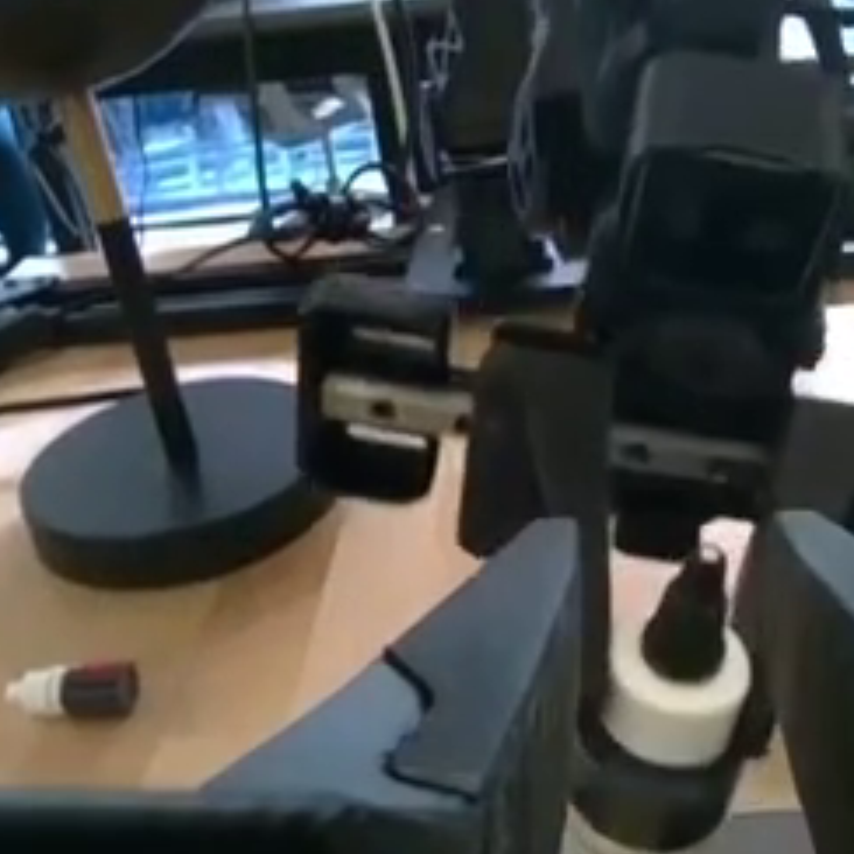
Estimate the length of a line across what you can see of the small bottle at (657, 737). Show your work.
Actual span: about 2.8 cm
Edge pixels: (604, 722), (739, 760)
Apparent span = sqrt((739 - 604)^2 + (760 - 722)^2) = 140 px
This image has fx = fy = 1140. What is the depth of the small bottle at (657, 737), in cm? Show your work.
Distance = focal length * actual span / apparent span = 1140 * 2.8 / 140 = 22.8 cm
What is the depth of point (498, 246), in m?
0.716
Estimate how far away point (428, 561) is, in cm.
51.3
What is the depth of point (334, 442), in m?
0.270
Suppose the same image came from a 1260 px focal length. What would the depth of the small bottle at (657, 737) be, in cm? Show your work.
Distance = focal length * actual span / apparent span = 1260 * 2.8 / 140 = 25.2 cm
